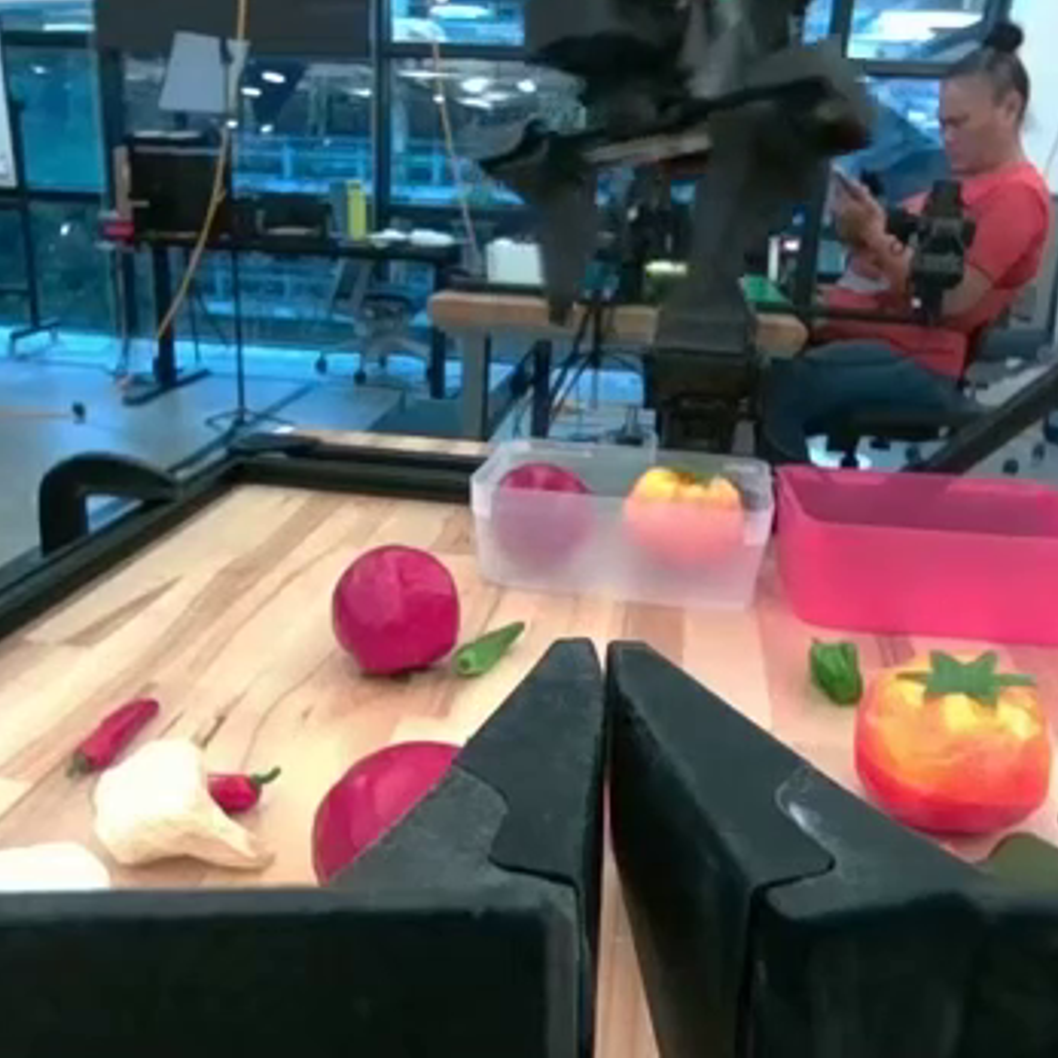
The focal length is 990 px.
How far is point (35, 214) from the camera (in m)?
4.323
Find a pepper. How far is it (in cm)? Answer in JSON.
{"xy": [129, 721], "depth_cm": 44.2}
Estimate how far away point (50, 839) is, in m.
0.373
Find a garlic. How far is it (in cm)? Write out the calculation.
Location: (157, 815)
Edge pixels: (184, 742), (184, 855)
Span in pixels = 855 − 742 = 113 px
Physical span ≈ 4.2 cm
Depth = focal length × physical span / span in pixels = 990 × 4.2 / 113 = 36.8 cm
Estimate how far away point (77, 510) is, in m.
0.699
